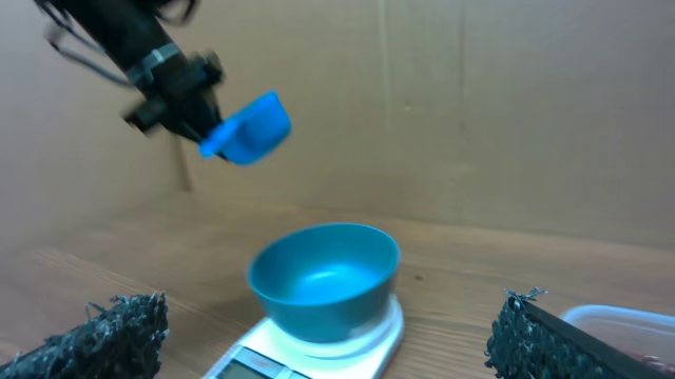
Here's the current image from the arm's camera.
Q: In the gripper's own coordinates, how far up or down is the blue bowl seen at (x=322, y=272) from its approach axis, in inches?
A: 8.6 down
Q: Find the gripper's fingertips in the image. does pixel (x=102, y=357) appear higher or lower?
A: lower
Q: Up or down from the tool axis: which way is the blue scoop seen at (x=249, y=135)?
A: down
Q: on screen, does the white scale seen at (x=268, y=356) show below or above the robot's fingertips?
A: below
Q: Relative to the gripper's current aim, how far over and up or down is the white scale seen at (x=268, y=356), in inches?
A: 2.8 left, 9.5 down
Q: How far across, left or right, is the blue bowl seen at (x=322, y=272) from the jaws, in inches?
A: 0.7 left
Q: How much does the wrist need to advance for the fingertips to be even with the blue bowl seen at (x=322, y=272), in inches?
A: 11.6
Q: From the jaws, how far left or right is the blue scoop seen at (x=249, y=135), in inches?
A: 3.4 left
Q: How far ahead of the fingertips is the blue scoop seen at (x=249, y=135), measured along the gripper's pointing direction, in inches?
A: 10.3
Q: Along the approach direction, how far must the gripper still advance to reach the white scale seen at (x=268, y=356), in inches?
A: 7.1
